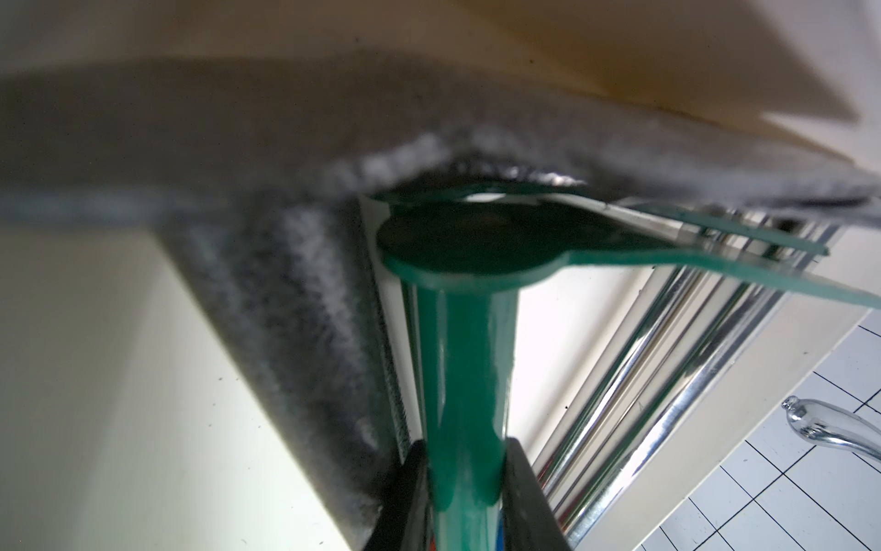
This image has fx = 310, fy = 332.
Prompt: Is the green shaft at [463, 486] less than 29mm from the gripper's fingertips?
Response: Yes

